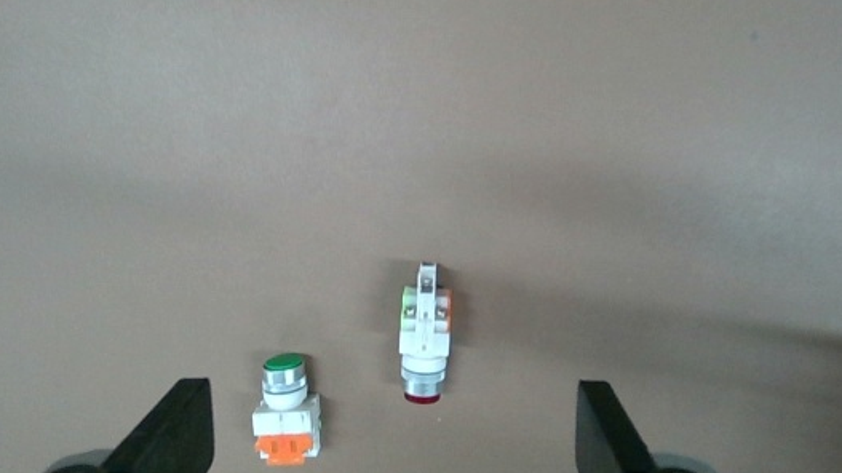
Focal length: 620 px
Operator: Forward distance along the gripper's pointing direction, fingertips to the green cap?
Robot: roughly 214 mm
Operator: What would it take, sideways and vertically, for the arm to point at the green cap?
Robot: left 82 mm; down 104 mm
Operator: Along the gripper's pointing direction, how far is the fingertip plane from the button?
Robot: roughly 206 mm
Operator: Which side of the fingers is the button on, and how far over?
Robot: right 4 mm
